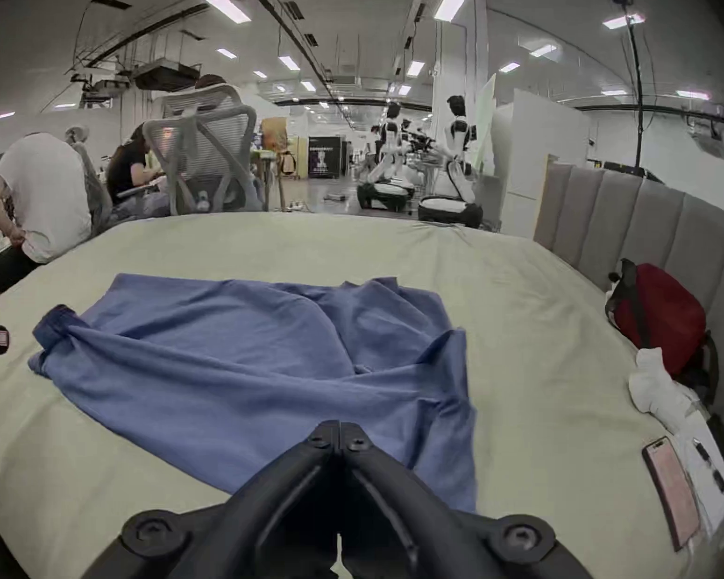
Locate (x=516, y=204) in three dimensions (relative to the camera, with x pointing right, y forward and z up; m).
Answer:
(1.696, 2.536, 0.946)

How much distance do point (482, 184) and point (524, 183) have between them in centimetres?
70.8

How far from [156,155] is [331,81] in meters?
7.35

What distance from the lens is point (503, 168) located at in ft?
8.38

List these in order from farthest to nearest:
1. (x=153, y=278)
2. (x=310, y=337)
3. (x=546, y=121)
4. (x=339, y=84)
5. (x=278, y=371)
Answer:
(x=339, y=84) → (x=546, y=121) → (x=153, y=278) → (x=310, y=337) → (x=278, y=371)

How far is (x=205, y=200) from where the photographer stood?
3.408 ft

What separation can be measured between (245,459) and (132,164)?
192.6 cm

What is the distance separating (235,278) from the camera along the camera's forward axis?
45.6 cm

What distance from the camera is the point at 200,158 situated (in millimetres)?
911

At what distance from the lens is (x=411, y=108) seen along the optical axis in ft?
20.11

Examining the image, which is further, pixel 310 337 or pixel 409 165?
pixel 409 165

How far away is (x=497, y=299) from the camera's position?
46.2cm

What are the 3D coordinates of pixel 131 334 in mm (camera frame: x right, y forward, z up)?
(-316, 270, -56)

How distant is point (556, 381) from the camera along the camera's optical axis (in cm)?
27.5

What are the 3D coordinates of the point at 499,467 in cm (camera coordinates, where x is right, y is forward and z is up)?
(12.7, 18.2, -15.5)

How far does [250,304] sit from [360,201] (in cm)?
338.3

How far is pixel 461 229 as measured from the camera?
3.058 feet

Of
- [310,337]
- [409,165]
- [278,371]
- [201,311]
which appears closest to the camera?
[278,371]

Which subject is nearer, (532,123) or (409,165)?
(532,123)

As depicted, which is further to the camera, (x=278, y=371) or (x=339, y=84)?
(x=339, y=84)

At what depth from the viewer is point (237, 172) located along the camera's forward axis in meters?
1.04

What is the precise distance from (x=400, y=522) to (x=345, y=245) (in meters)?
0.63

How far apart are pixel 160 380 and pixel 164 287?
0.24 meters
